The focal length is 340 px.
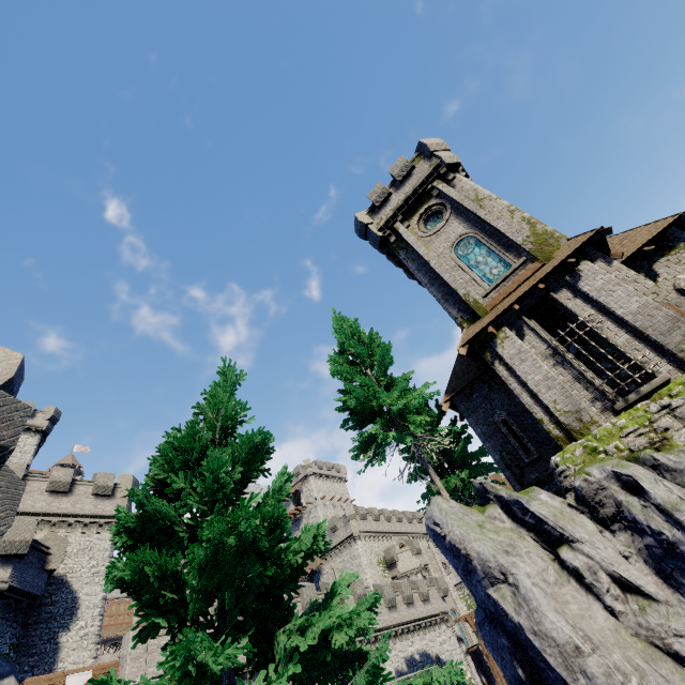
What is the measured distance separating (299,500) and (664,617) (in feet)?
219

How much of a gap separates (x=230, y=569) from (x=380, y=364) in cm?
1328

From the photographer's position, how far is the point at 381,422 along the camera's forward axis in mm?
15672

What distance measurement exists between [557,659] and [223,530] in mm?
7817

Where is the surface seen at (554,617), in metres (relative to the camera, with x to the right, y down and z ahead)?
(4.77, 6.16, 7.68)

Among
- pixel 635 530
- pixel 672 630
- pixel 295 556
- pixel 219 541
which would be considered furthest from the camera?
pixel 635 530

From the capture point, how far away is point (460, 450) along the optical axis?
18.4 m

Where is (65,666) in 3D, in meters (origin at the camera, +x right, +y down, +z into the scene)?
(-16.83, 19.69, 20.83)

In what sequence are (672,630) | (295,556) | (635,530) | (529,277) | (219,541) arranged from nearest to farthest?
(219,541)
(295,556)
(672,630)
(635,530)
(529,277)

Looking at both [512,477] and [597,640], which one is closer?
[597,640]

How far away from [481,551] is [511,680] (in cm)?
293

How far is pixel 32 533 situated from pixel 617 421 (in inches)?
1166

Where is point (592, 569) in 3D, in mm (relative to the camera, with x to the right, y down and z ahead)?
(6134, 5582, 8406)

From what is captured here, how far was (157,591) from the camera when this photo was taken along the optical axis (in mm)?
4820

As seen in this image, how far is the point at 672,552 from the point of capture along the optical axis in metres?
7.32

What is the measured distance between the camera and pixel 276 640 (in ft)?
17.2

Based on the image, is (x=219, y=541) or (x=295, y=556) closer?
(x=219, y=541)

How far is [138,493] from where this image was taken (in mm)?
5934

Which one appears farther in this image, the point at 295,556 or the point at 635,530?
the point at 635,530

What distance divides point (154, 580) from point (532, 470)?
15090 millimetres

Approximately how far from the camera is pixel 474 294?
54.9 ft

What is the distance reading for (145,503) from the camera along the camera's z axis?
5.80 m

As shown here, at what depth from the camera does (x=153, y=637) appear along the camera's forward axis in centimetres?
506
